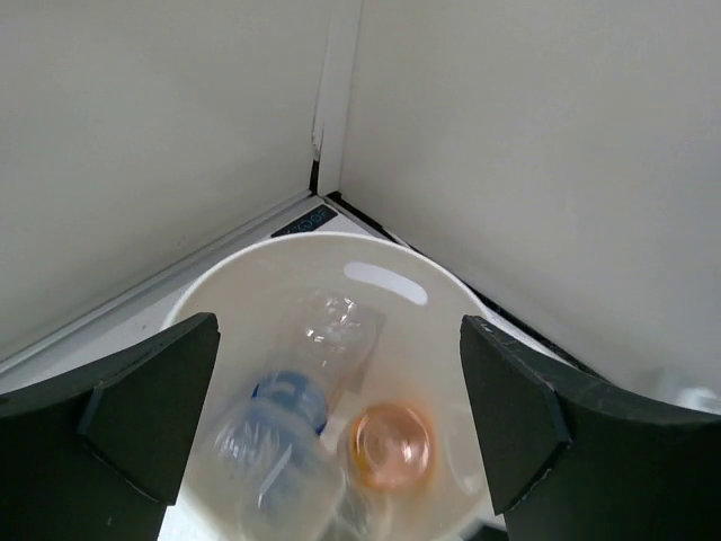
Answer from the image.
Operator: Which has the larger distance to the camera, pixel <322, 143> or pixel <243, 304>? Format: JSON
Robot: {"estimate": "pixel <322, 143>"}
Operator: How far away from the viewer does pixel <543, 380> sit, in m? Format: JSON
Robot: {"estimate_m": 0.088}
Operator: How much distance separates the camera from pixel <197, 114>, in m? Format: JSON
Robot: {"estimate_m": 0.476}
